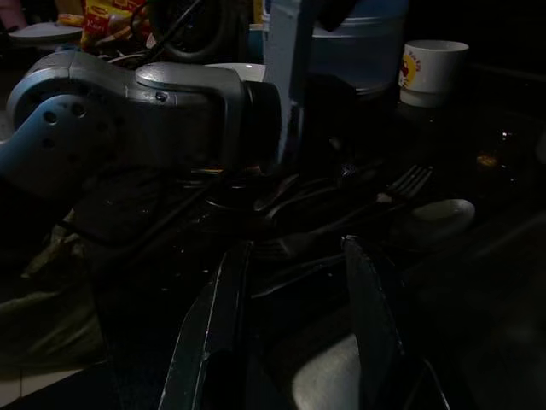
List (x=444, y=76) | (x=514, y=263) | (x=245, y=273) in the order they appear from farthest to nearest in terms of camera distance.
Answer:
(x=444, y=76)
(x=514, y=263)
(x=245, y=273)

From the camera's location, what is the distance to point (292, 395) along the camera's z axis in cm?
18.0

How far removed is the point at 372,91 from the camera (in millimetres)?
529

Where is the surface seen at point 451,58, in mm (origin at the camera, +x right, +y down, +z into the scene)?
(241, -182, 456)

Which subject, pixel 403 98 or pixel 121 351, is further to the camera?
pixel 403 98

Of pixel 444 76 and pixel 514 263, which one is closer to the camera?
pixel 514 263

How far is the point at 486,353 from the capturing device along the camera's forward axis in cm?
21.4

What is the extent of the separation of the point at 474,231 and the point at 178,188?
26.1 cm

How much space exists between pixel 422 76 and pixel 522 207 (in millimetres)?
244

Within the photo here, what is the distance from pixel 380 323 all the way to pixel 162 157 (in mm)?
156

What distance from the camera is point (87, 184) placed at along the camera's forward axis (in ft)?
0.64

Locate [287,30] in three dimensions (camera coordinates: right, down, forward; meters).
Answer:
(0.008, -0.088, 0.182)

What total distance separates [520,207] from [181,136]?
0.31 m

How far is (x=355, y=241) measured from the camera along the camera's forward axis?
0.10 m

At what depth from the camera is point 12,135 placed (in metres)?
0.17

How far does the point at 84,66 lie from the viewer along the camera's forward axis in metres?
0.17

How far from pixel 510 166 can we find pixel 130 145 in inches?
14.28

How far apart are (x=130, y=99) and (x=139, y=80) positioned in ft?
0.04

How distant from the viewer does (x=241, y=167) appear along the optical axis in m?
0.21

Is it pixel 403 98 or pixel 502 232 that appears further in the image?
pixel 403 98

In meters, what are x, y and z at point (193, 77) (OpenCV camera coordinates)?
(-0.043, -0.064, 0.188)

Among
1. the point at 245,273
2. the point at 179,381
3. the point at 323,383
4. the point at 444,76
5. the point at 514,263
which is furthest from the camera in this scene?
the point at 444,76

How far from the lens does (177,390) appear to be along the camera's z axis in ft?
0.20
